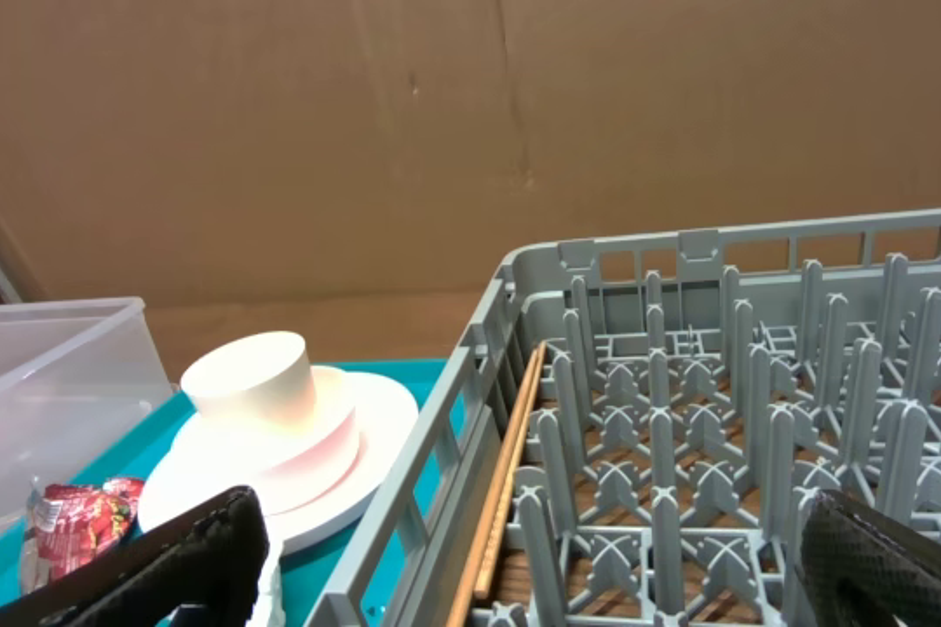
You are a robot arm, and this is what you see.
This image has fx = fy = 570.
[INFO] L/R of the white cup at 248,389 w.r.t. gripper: left
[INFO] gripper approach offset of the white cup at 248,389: 21 cm
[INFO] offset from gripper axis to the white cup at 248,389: left 17 cm; down 11 cm
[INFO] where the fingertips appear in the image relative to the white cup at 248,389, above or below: below
